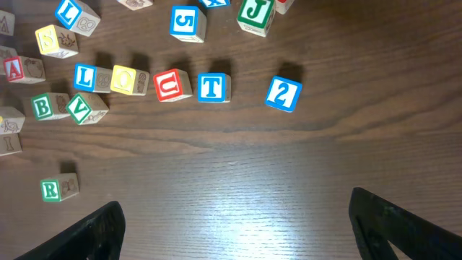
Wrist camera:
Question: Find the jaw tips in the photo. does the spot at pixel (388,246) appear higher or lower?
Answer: Lower

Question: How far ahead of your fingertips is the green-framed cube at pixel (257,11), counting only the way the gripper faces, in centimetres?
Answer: 18.5cm

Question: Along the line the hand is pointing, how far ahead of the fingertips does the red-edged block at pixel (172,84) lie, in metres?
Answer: 0.181m

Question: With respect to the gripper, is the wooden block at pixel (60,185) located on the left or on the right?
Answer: Left

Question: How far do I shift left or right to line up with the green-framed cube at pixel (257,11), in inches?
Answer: 1.1in right

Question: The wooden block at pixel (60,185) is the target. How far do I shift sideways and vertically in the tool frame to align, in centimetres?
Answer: 22.6cm left and 12.6cm down

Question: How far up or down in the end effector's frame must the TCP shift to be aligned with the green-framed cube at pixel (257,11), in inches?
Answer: 3.2in up

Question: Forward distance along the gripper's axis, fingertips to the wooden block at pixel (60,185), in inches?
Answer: 7.0in

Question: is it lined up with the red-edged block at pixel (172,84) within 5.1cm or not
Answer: No

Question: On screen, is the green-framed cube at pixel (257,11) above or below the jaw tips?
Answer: Above

